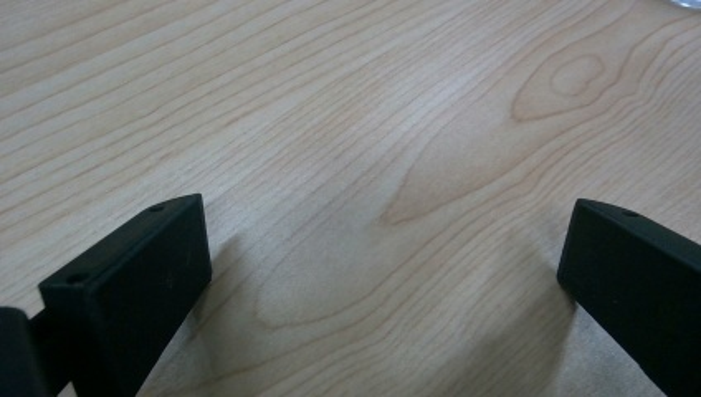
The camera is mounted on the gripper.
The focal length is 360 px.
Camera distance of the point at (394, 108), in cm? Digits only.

11.8

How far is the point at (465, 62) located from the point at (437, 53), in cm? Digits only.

1.0

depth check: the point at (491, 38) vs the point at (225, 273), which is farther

point at (491, 38)

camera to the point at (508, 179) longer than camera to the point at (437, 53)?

Nope.

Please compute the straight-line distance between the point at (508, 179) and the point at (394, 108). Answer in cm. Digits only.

4.2

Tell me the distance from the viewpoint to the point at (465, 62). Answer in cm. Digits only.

12.7

